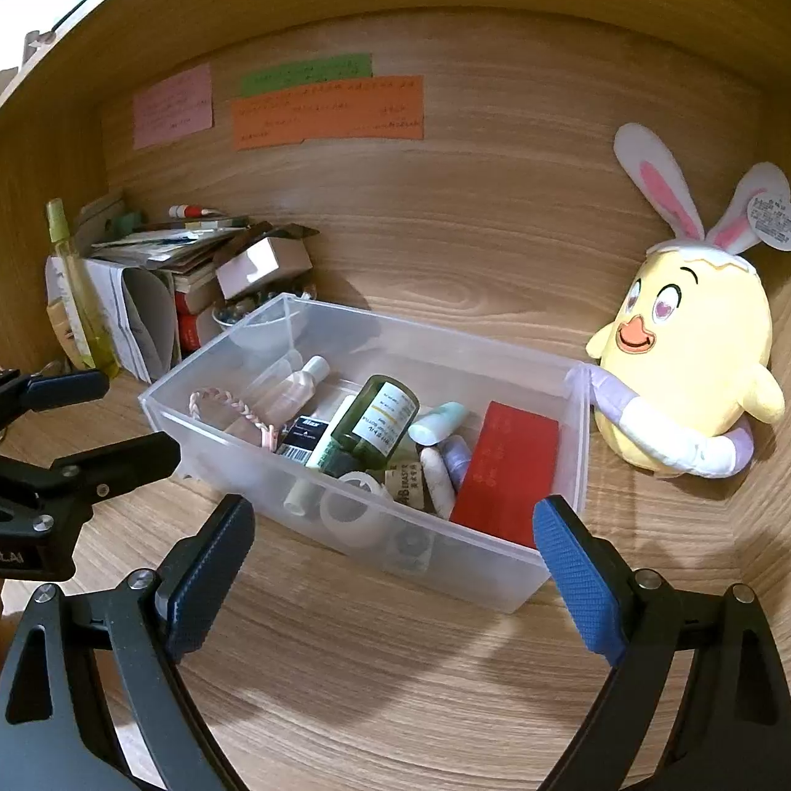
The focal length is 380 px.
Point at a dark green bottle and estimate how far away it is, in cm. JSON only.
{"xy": [383, 411], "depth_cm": 23.9}
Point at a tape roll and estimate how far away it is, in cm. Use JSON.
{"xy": [359, 525], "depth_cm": 17.6}
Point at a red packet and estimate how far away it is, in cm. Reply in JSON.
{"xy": [513, 464], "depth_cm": 22.6}
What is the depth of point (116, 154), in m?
0.352
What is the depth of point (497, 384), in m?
0.281
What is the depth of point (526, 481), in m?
0.215
